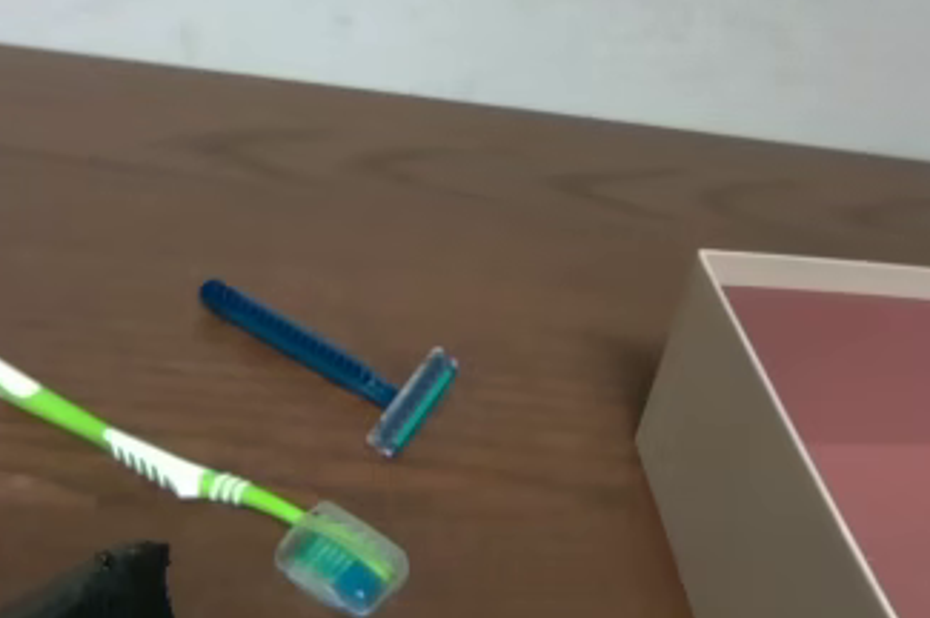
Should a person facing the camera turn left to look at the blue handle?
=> no
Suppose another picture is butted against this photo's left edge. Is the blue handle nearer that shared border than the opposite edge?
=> yes
